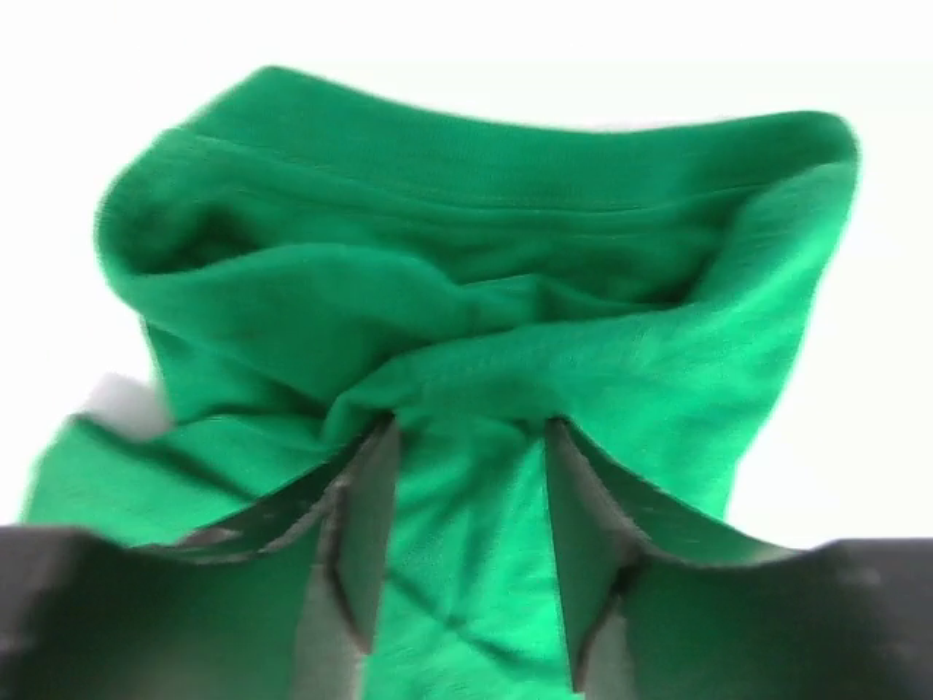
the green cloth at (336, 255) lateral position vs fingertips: left by 2.8 cm
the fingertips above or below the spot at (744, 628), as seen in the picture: above
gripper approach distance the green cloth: 1.3 cm
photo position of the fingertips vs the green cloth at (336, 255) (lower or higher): lower
